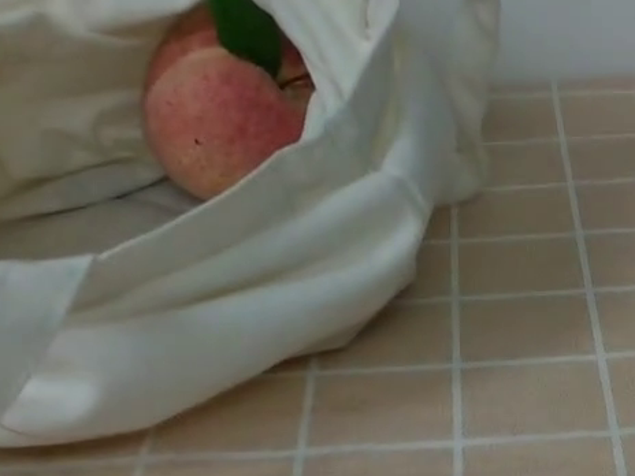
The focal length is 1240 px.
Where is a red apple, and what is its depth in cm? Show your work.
Position in the image: (222, 116)
Edges: (156, 156), (269, 77)
Apparent size = √((269 - 156)² + (156 - 77)²) = 138 px
Real size ≈ 5.3 cm
Distance from the camera = focal length × real size / apparent size = 1240 × 5.3 / 138 = 47.6 cm
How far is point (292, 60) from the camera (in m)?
0.472
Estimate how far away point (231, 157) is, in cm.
46.1
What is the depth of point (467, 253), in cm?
44.8
